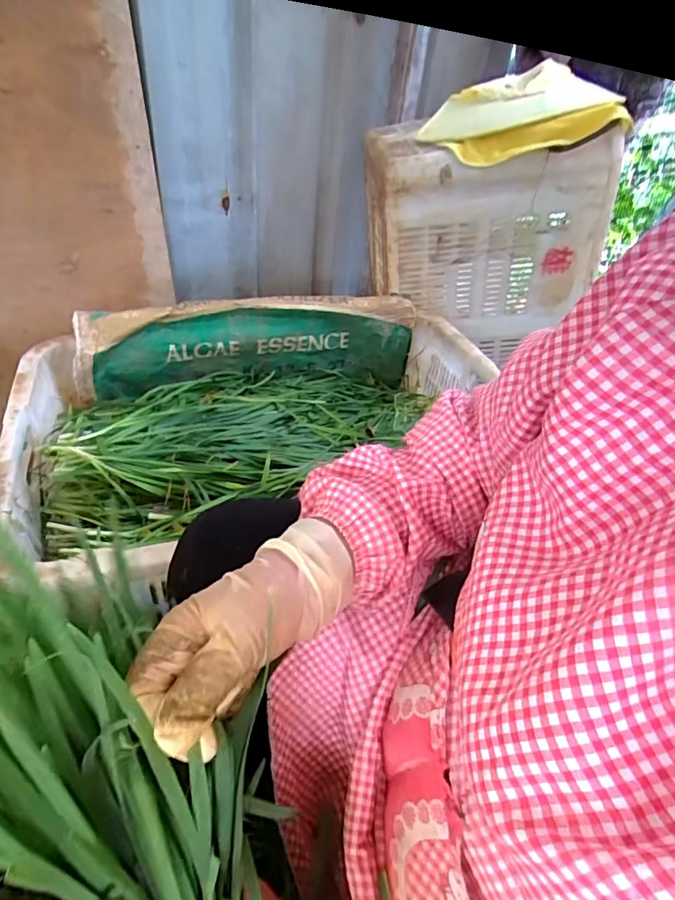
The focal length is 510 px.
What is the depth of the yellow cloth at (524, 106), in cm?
79.1
